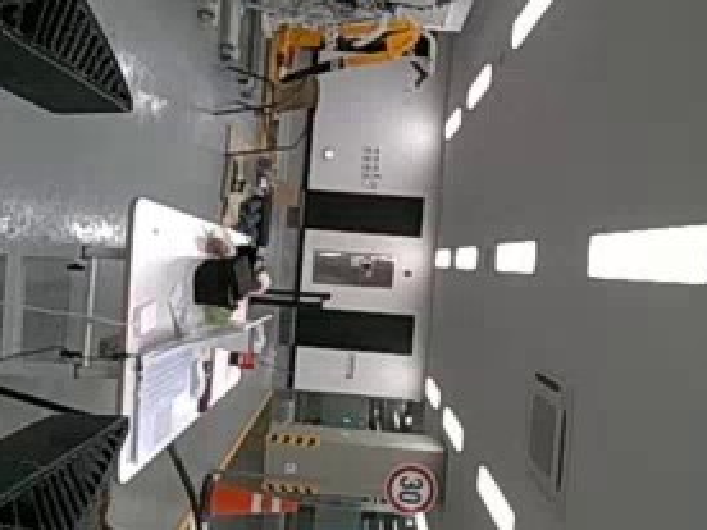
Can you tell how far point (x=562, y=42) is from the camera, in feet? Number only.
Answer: 14.6
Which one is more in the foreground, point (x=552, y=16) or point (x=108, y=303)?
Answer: point (x=108, y=303)
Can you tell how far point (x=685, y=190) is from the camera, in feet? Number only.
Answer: 8.9
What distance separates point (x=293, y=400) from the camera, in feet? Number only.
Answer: 30.7
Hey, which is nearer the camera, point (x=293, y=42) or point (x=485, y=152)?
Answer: point (x=293, y=42)
